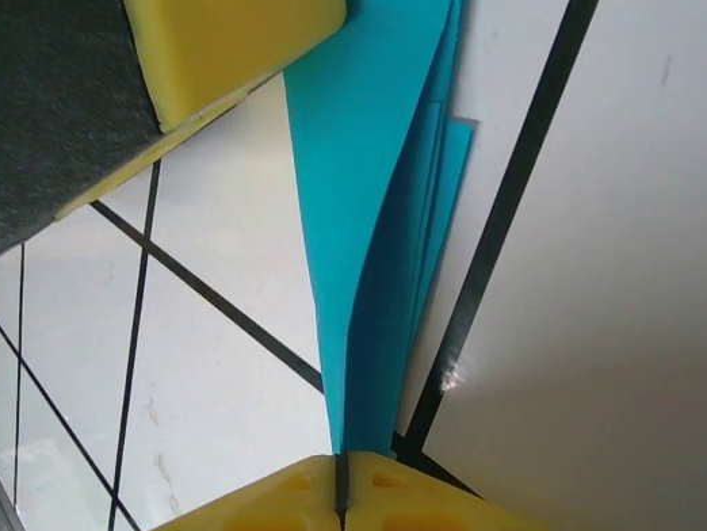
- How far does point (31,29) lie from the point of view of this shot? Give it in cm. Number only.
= 6.9
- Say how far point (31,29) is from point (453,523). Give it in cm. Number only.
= 8.5
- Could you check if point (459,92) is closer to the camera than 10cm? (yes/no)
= Yes.
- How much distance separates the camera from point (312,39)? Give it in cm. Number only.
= 8.7
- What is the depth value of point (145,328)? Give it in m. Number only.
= 0.161
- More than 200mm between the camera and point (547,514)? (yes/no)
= No.
